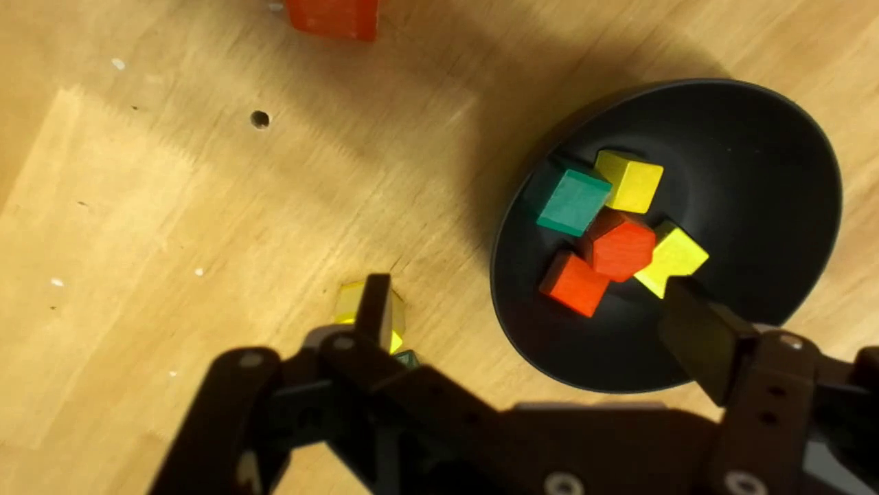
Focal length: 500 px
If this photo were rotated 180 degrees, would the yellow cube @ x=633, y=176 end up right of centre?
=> No.
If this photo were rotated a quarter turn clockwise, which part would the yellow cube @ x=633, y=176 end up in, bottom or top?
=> Bottom.
